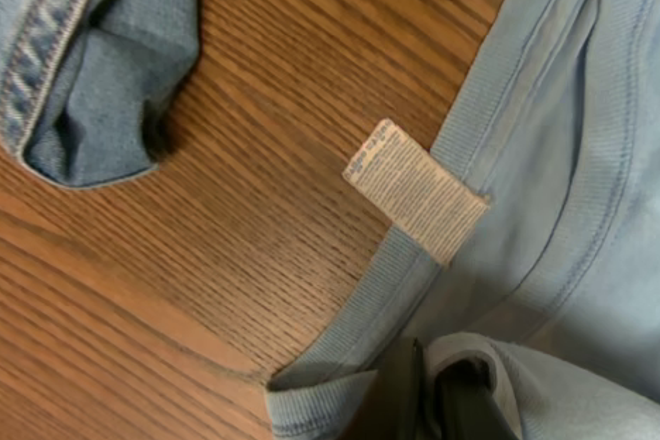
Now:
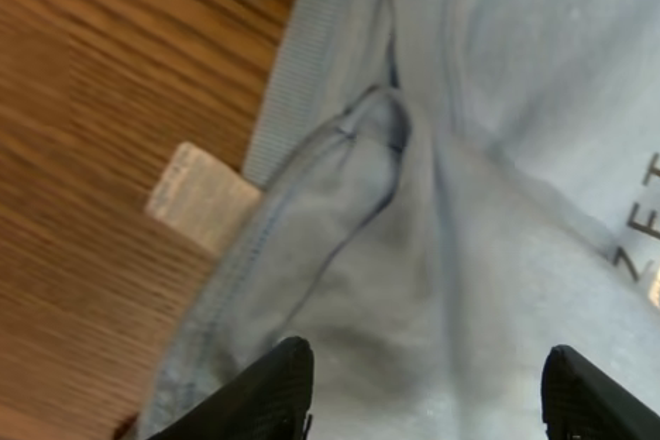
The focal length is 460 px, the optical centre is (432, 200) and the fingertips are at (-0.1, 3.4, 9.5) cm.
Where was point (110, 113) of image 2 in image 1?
[326, 86]
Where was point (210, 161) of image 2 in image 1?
[404, 138]
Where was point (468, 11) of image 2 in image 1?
out of view
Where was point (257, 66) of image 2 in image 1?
[456, 57]
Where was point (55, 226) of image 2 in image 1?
[266, 178]
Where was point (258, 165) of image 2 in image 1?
[444, 146]
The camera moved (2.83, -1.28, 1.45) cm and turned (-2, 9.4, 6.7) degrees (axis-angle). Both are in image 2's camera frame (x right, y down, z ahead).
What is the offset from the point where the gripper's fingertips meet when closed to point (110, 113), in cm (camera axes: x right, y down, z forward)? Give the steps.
Match in image 1: (326, 86)
Lens distortion: small
Without the rotation = (326, 86) rotated by (2, -9.4, -6.7) degrees = (227, 80)
Disparity in x = 227 - 110 = 117 px
Pixels from centre = 227 - 432 = -205 px
Depth = (focal length * move right - pixels from centre * move ahead) / disparity = (460 * 2.83 - (-205) * 1.45) / 117 = (1301.8 - (-297.25)) / 117 = 1599.05 / 117 = 13.7 cm
Right of the camera = (x - centre x) * depth / focal length = (110 - 432) * 13.7 / 460 = -9.6 cm
Down from the camera = (y - centre y) * depth / focal length = (113 - 200) * 13.7 / 460 = -2.6 cm
Offset = (right, down, depth) - fingertips = (-9.6, -2.6, 13.7) - (-0.1, 3.4, 9.5) = (-9.5, -6.0, 4.2) cm
Is that point where the fingertips would close? no
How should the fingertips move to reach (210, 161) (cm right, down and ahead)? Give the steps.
Match in image 1: (404, 138)
Lens distortion: small
Without the rotation = (404, 138) rotated by (2, -9.4, -6.7) degrees = (318, 128)
Disparity in x = 318 - 210 = 108 px
Pixels from centre = 318 - 432 = -114 px
Depth = (focal length * move right - pixels from centre * move ahead) / disparity = (460 * 2.83 - (-114) * 1.45) / 108 = (1301.8 - (-165.3)) / 108 = 1467.1 / 108 = 13.6 cm
Right of the camera = (x - centre x) * depth / focal length = (210 - 432) * 13.6 / 460 = -6.6 cm
Down from the camera = (y - centre y) * depth / focal length = (161 - 200) * 13.6 / 460 = -1.2 cm
Offset = (right, down, depth) - fingertips = (-6.6, -1.2, 13.6) - (-0.1, 3.4, 9.5) = (-6.5, -4.6, 4.1) cm
Is that point where the fingertips would close? no
